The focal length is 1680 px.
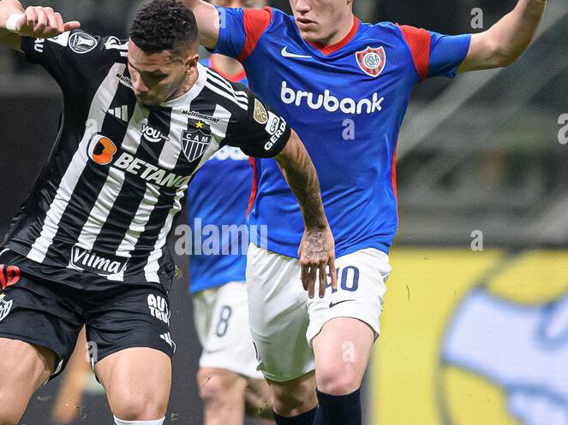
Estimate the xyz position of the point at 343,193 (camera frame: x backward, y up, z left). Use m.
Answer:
(-6.84, 0.08, -0.24)

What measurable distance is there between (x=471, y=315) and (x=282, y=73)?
15.3 feet

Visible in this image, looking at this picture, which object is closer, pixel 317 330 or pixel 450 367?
pixel 317 330

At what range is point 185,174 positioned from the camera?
21.3ft

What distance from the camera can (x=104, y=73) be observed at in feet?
20.9

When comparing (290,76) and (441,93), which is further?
(441,93)

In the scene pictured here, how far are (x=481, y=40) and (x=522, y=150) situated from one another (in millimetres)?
4789

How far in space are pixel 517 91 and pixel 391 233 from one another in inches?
196

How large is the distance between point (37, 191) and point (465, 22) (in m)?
5.14

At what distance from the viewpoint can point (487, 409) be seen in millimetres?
11092

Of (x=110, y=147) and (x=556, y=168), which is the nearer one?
(x=110, y=147)

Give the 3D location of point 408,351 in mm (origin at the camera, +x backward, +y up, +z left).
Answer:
(-11190, -926, -829)

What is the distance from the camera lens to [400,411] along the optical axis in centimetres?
1109

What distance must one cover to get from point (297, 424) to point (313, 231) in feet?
3.78

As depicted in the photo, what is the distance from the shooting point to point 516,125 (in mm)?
11626

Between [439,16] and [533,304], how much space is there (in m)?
2.01

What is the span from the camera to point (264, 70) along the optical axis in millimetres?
6911

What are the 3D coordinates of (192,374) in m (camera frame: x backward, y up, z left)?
(-10.53, -1.02, 0.58)

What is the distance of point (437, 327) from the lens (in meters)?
11.2

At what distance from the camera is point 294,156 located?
6.39 metres

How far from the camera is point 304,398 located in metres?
7.24
